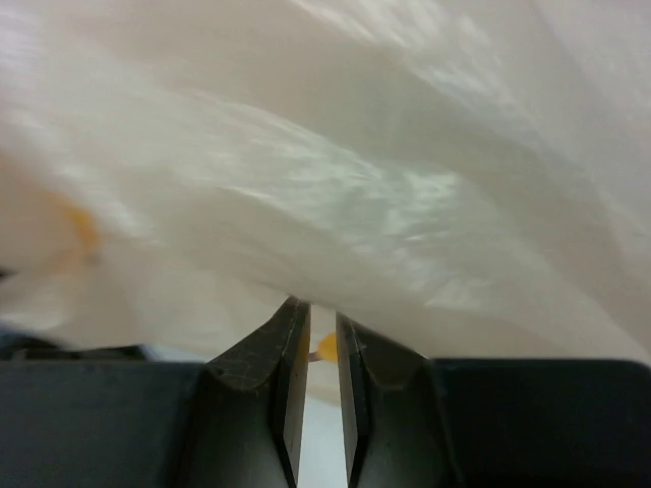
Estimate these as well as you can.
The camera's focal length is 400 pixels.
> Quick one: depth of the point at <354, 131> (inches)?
7.7 inches.
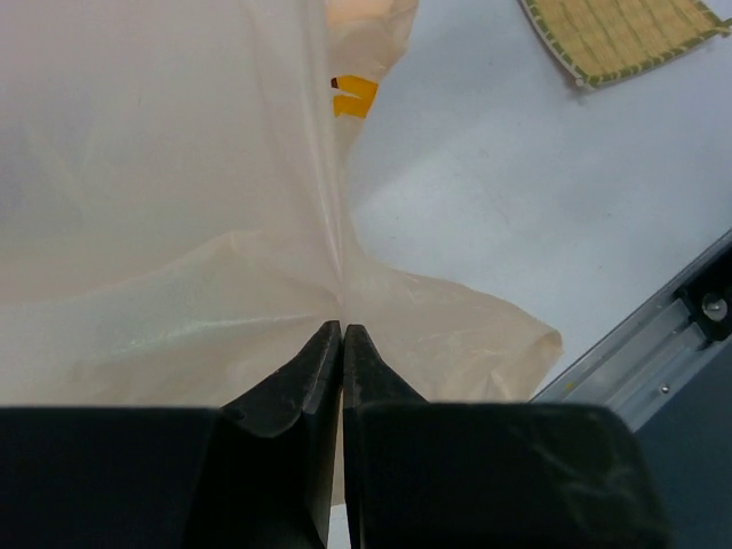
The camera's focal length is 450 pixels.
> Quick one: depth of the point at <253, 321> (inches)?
13.8 inches.
